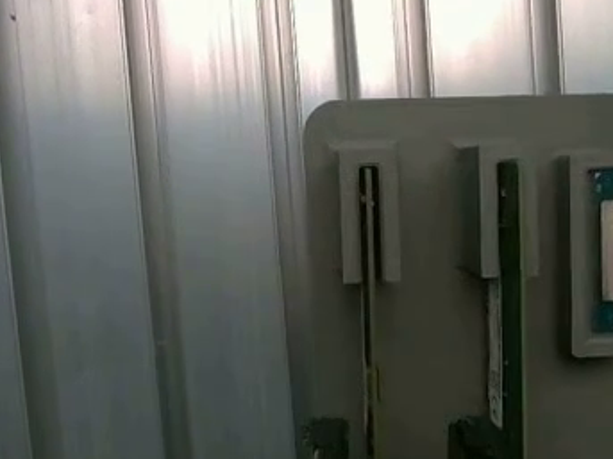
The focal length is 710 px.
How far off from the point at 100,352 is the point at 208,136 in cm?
7.3

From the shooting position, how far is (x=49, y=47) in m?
0.211

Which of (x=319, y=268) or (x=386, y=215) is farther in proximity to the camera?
(x=319, y=268)

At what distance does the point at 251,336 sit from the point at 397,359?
45 millimetres

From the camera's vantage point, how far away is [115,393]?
21.8 cm

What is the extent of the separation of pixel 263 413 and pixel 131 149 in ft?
0.292

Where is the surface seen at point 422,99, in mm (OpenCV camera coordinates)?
(34, -38, 202)

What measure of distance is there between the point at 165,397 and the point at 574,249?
0.422 ft

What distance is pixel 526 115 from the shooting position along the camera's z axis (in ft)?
0.657

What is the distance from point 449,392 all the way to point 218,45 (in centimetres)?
12.3

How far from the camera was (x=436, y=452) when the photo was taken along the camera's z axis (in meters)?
0.206

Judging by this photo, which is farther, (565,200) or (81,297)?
(81,297)

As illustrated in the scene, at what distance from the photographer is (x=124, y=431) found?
0.218 m

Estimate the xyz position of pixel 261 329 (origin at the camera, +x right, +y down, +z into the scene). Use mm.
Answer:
(-13, 30, 215)

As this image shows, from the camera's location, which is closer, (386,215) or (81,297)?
(386,215)

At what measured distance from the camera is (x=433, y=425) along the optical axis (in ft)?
0.674

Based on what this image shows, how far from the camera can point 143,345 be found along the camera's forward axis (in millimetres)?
216

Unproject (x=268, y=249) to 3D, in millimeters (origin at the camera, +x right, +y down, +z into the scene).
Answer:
(-11, 6, 214)

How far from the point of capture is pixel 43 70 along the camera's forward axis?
0.211 m

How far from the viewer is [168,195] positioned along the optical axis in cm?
21.4

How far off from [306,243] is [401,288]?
0.032 m
